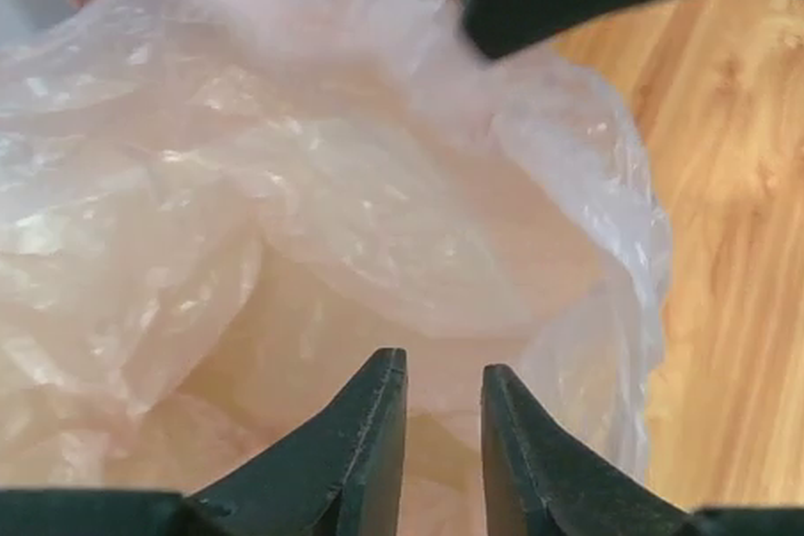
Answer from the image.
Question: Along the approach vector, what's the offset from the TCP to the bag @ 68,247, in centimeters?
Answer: Approx. 7.5 centimeters.

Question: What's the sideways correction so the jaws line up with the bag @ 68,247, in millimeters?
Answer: Left 117 millimeters.

